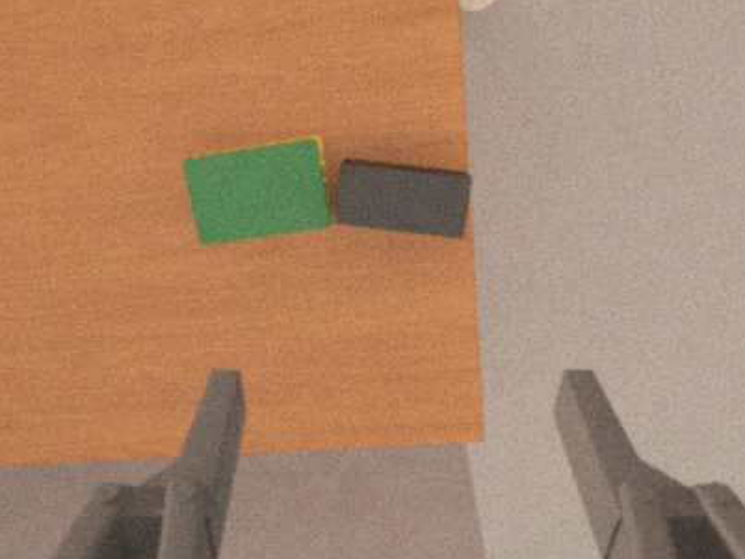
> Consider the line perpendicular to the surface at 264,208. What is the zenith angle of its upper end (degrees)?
0°
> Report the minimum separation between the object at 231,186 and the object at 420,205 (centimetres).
0.5 centimeters
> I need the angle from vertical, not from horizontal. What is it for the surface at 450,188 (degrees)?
90°
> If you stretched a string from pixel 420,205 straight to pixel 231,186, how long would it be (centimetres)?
14.6 centimeters
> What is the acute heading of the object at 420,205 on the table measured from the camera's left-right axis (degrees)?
6°
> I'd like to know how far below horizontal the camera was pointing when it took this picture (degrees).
74°
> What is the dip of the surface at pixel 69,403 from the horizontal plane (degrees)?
0°
